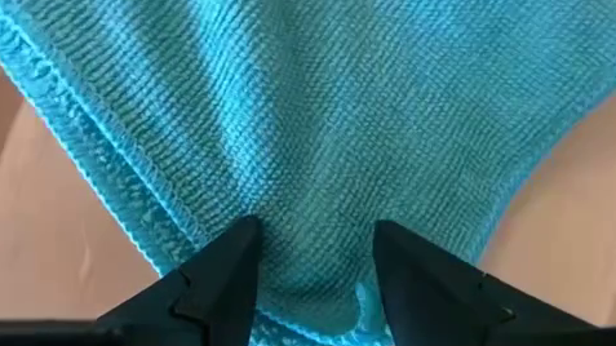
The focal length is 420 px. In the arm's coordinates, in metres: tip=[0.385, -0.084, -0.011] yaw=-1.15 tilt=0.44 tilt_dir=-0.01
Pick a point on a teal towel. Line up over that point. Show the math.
Teal towel: pixel (324, 80)
Spot straight below the gripper: (324, 240)
Error right in the picture ≈ 0.000 m
Error up in the picture ≈ 0.043 m
Picture right, in the arm's axes = (cos(yaw), sin(yaw)) = (cos(-1.15), sin(-1.15)) = (0.408, -0.913)
Picture up, in the arm's axes = (-sin(yaw), cos(yaw)) = (0.913, 0.408)
Move = error right * picture right + error up * picture up = 0.000 * (0.408, -0.913) + 0.043 * (0.913, 0.408) = (0.039, 0.018) m
New position = tip + move = (0.385, -0.084) + (0.039, 0.018) = (0.424, -0.066) m
Length of the move = sqrt(0.039^2 + 0.018^2) = 0.043 m
Lined up already (within 0.02 m)? 0.043 >= 0.02, so no
